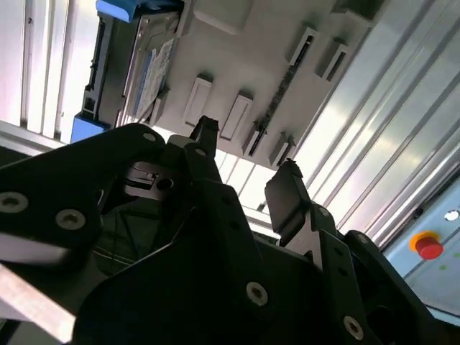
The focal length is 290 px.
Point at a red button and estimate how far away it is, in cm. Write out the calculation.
Pixel: (428, 248)
Edges: (420, 256), (436, 240)
Apparent size = sqrt((436 - 420)^2 + (256 - 240)^2) = 23 px
True size ≈ 2.8 cm
Distance = focal length * true size / apparent size = 290 * 2.8 / 23 = 35.3 cm
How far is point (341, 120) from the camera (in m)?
0.334
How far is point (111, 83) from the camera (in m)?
0.164
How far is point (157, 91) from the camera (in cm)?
28.2
